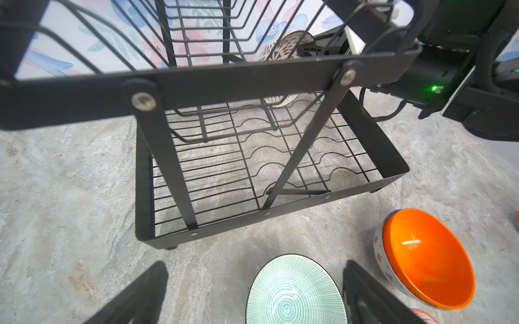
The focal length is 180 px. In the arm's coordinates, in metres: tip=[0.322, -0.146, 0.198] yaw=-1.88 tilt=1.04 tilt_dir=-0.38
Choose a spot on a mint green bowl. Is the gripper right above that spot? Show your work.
Mint green bowl: at (294, 295)
Where the gripper would land: (237, 284)
Offset right in the image ~ 0.076 m
Offset up in the image ~ -0.012 m
Image right, in the arm's axes = (cos(yaw), sin(yaw)) = (cos(-1.88), sin(-1.88)) = (-0.304, -0.953)
Image up, in the arm's axes = (-sin(yaw), cos(yaw)) = (0.953, -0.304)
Move = offset right * image right + offset up * image up = 0.076 * (-0.304, -0.953) + (-0.012) * (0.953, -0.304) = (-0.035, -0.069) m
New position = tip + move = (0.322, -0.146) + (-0.035, -0.069) = (0.287, -0.215) m
Length of the move = sqrt((-0.035)**2 + (-0.069)**2) = 0.077 m
Lined up (within 0.02 m)? 0.077 >= 0.02, so no
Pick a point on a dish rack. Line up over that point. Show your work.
Dish rack: at (238, 160)
Where the gripper would land: (237, 284)
Offset right in the image ~ -0.006 m
Offset up in the image ~ 0.188 m
Image right, in the arm's axes = (cos(yaw), sin(yaw)) = (cos(-1.88), sin(-1.88)) = (-0.304, -0.953)
Image up, in the arm's axes = (-sin(yaw), cos(yaw)) = (0.953, -0.304)
Move = offset right * image right + offset up * image up = -0.006 * (-0.304, -0.953) + 0.188 * (0.953, -0.304) = (0.181, -0.051) m
New position = tip + move = (0.322, -0.146) + (0.181, -0.051) = (0.503, -0.197) m
Length of the move = sqrt(0.181**2 + (-0.051)**2) = 0.188 m
Lined up to begin with (within 0.02 m)? 0.188 >= 0.02, so no
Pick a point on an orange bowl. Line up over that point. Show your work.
Orange bowl: at (428, 258)
Where the gripper would land: (237, 284)
Offset right in the image ~ 0.280 m
Offset up in the image ~ 0.030 m
Image right, in the arm's axes = (cos(yaw), sin(yaw)) = (cos(-1.88), sin(-1.88)) = (-0.304, -0.953)
Image up, in the arm's axes = (-sin(yaw), cos(yaw)) = (0.953, -0.304)
Move = offset right * image right + offset up * image up = 0.280 * (-0.304, -0.953) + 0.030 * (0.953, -0.304) = (-0.057, -0.276) m
New position = tip + move = (0.322, -0.146) + (-0.057, -0.276) = (0.265, -0.422) m
Length of the move = sqrt((-0.057)**2 + (-0.276)**2) = 0.282 m
Lined up to begin with (within 0.02 m)? 0.282 >= 0.02, so no
